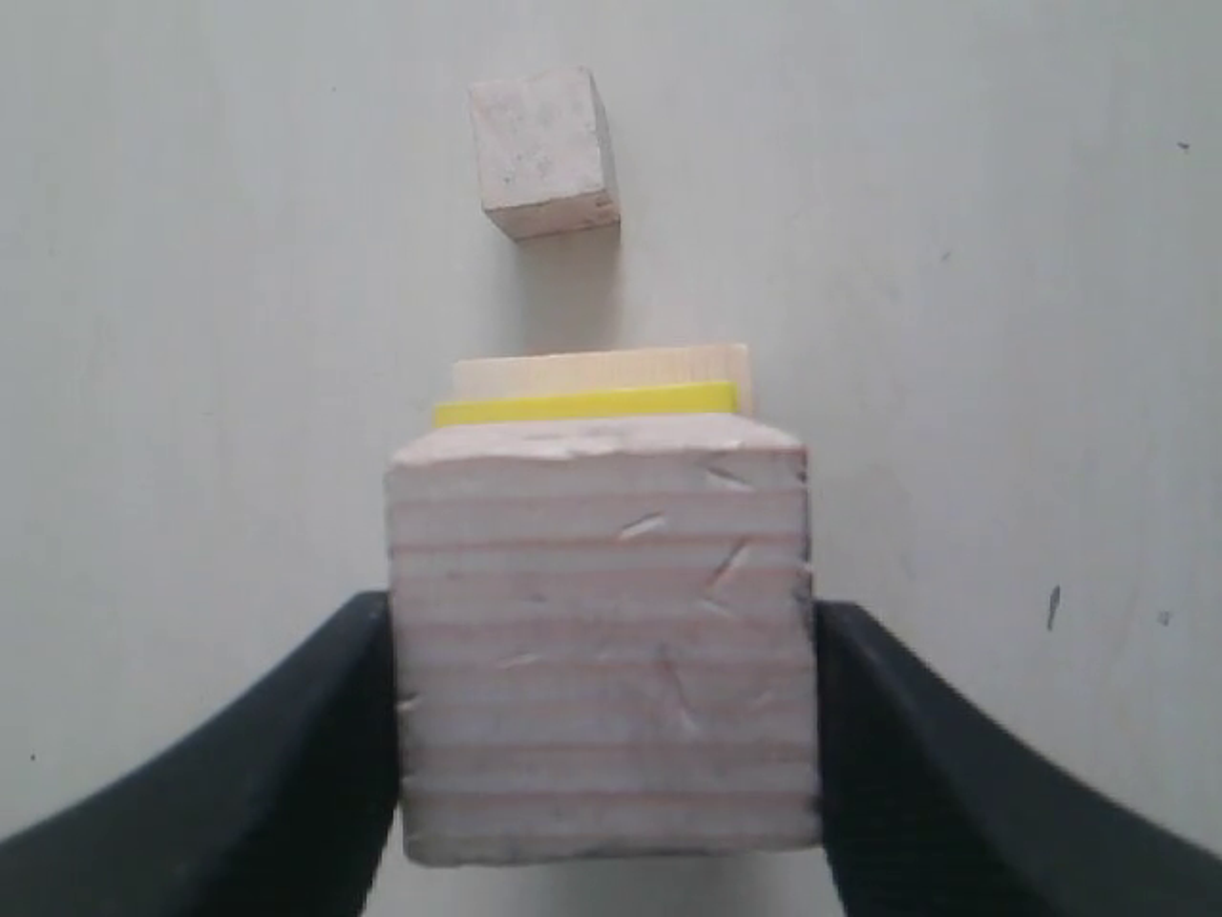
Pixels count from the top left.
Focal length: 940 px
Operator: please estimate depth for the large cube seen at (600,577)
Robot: 10.8 centimetres.
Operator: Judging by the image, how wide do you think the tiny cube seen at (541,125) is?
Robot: 4.1 centimetres.
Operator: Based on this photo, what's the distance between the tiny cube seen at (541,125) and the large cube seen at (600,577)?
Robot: 21.1 centimetres.
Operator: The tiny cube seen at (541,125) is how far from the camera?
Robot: 28.8 centimetres.
